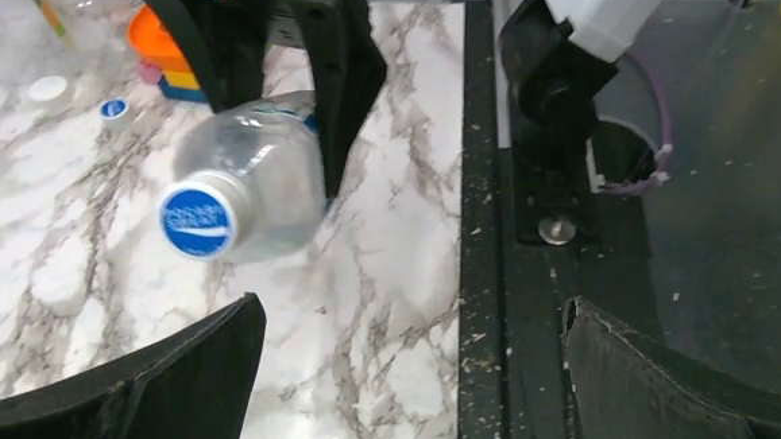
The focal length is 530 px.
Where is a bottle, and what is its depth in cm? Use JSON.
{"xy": [247, 197], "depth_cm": 19.7}
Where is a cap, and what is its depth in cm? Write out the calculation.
Position in the image: (205, 213)
Endpoints: (166, 237), (247, 193)
Size in pixels = √((247 - 166)² + (237 - 193)²) = 92 px
Actual size ≈ 3.2 cm
Distance = focal length · actual size / size in pixels = 530 · 3.2 / 92 = 18.4 cm
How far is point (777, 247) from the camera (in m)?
0.45
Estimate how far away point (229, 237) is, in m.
0.19
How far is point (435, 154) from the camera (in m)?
0.51
